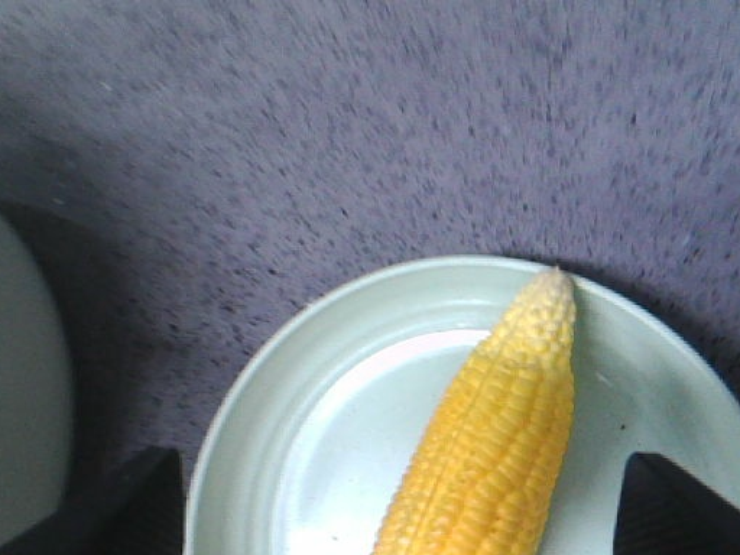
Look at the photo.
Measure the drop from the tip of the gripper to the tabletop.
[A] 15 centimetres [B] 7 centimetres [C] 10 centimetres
[A]
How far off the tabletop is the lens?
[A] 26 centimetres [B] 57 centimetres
[A]
